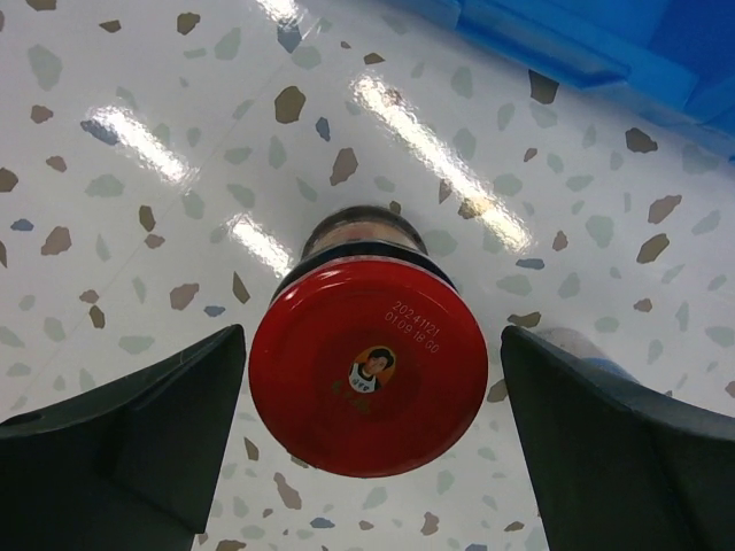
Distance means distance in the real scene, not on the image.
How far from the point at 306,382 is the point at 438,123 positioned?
163 millimetres

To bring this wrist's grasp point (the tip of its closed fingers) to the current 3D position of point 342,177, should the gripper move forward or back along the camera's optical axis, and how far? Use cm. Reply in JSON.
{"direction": "forward", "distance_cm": 8.9}

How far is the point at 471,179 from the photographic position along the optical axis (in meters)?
0.241

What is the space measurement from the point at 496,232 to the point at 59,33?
0.241 meters

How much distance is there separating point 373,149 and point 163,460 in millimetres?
182

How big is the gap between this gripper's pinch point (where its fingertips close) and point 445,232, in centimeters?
11.6

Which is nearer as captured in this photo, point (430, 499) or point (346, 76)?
point (346, 76)

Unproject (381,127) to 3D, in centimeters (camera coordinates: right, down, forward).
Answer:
(0.3, -8.0, 23.2)

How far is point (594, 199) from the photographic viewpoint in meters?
0.246

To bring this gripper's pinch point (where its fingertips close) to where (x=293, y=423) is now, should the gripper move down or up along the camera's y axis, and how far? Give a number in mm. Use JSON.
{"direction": "down", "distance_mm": 21}

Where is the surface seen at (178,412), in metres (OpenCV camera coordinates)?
(-0.045, 0.029, 0.102)

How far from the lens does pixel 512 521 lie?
1.002 feet

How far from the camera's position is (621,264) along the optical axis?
256 millimetres

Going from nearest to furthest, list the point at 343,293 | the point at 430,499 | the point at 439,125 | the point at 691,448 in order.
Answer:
the point at 691,448 → the point at 343,293 → the point at 439,125 → the point at 430,499

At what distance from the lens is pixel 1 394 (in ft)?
0.878

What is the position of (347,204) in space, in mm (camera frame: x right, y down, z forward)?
(-16, -42, 242)

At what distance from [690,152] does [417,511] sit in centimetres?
27.1

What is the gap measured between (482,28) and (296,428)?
176 mm

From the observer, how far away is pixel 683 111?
182 mm

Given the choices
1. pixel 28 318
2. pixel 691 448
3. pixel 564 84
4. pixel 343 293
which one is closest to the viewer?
pixel 691 448

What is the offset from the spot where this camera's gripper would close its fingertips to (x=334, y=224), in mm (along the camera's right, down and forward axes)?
(-20, -48, 85)

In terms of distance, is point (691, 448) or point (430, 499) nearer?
point (691, 448)

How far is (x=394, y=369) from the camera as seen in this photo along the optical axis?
0.402 ft

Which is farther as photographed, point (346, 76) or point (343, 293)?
point (346, 76)

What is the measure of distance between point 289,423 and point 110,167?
18.7cm

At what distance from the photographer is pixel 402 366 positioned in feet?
0.401

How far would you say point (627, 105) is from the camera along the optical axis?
0.693 feet
